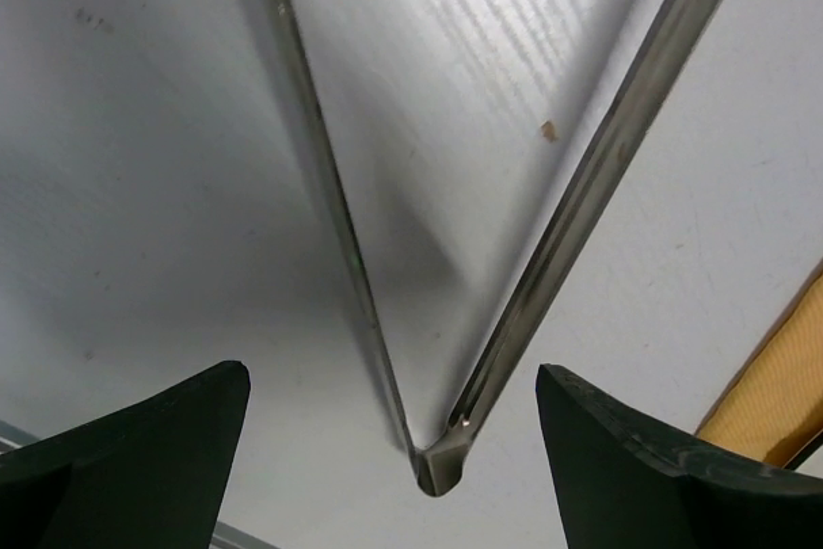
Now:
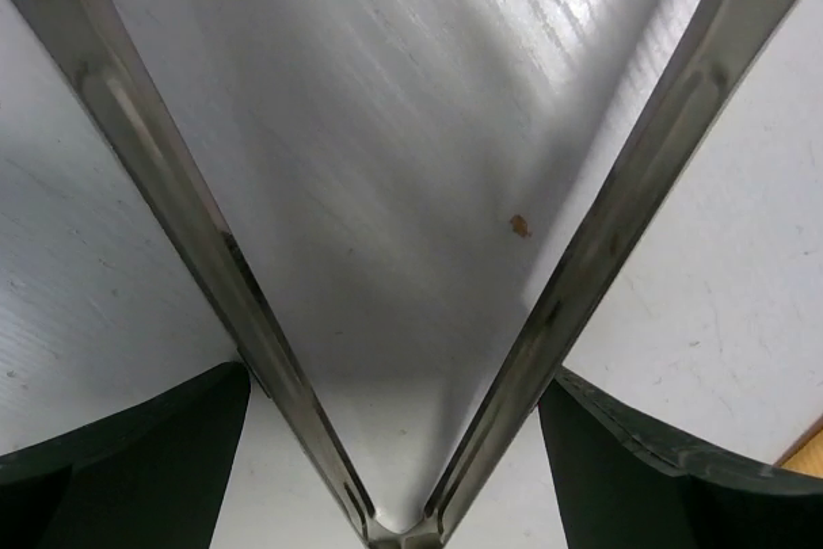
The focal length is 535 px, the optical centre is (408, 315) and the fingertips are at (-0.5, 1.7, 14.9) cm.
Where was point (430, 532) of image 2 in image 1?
[455, 445]
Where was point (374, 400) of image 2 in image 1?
[418, 302]
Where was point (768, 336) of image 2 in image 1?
[736, 240]
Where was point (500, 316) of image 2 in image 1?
[528, 217]
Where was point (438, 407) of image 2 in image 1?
[471, 308]
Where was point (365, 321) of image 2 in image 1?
[419, 223]
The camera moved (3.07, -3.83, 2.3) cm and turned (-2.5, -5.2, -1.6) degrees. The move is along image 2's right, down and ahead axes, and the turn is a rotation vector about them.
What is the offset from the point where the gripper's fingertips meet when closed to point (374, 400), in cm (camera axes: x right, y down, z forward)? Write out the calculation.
Match in image 1: (418, 302)
Lens distortion: small
Without the rotation = (418, 302) rotated by (2.5, 5.2, 1.6) degrees = (468, 279)
Parallax in y = 279 − 400 = -121 px
Pixels from centre = 279 − 315 = -36 px
Depth = (focal length × move down − pixels from centre × move ahead) ÷ parallax = (535 × (-3.83) − (-36) × 2.3) ÷ (-121) = (-2049.05 − (-82.8)) ÷ (-121) = -1966.25 ÷ (-121) = 16.2 cm
Right of the camera = (x − centre x) × depth ÷ focal length = (374 − 408) × 16.2 ÷ 535 = -1.0 cm
Down from the camera = (y − centre y) × depth ÷ focal length = (400 − 315) × 16.2 ÷ 535 = 2.6 cm
From the fingertips = (right, down, depth) − fingertips = (-1.0, 2.6, 16.2) − (-0.5, 1.7, 14.9) = (-0.5, 0.9, 1.3) cm
Between the fingers? maybe
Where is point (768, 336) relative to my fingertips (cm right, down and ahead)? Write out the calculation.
Match in image 1: (736, 240)
Lens distortion: small
Without the rotation = (736, 240) rotated by (2.5, 5.2, 1.6) degrees = (812, 221)
Parallax in y = 221 − 336 = -115 px
Pixels from centre = 221 − 315 = -94 px
Depth = (focal length × move down − pixels from centre × move ahead) ÷ parallax = (535 × (-3.83) − (-94) × 2.3) ÷ (-115) = (-2049.05 − (-216.2)) ÷ (-115) = -1832.85 ÷ (-115) = 15.9 cm
Right of the camera = (x − centre x) × depth ÷ focal length = (768 − 408) × 15.9 ÷ 535 = 10.7 cm
Down from the camera = (y − centre y) × depth ÷ focal length = (336 − 315) × 15.9 ÷ 535 = 0.6 cm
From the fingertips = (right, down, depth) − fingertips = (10.7, 0.6, 15.9) − (-0.5, 1.7, 14.9) = (11.2, -1.1, 1.0) cm
Between the fingers? no
